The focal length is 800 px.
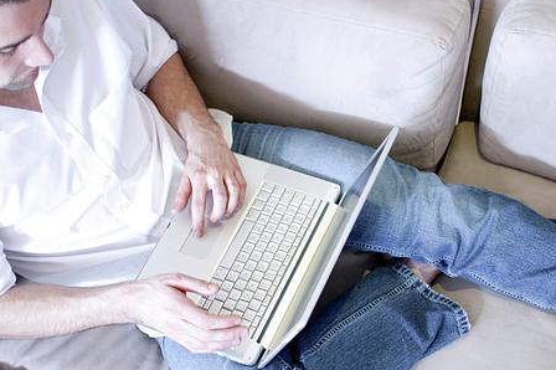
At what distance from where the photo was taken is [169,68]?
1508mm

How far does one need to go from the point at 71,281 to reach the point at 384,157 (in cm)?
58

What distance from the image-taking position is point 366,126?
4.99 feet

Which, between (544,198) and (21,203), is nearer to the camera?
(21,203)

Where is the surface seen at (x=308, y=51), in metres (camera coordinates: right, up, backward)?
(0.06, 0.24, -1.47)

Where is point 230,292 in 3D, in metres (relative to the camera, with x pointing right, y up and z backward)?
(-0.08, -0.17, -1.27)

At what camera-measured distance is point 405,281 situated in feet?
4.44

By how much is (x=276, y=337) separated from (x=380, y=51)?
1.78 ft

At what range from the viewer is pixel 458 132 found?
5.39 feet

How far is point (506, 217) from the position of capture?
133cm

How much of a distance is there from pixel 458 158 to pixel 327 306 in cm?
43

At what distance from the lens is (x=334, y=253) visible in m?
1.22

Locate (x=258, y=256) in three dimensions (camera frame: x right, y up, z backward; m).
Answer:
(-0.03, -0.12, -1.30)

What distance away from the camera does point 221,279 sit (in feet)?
4.20

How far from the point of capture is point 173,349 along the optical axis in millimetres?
1334

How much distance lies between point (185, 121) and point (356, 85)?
32cm

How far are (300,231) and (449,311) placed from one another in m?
0.29

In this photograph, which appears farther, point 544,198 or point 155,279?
point 544,198

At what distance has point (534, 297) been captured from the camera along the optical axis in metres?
1.32

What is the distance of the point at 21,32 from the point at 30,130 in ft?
0.61
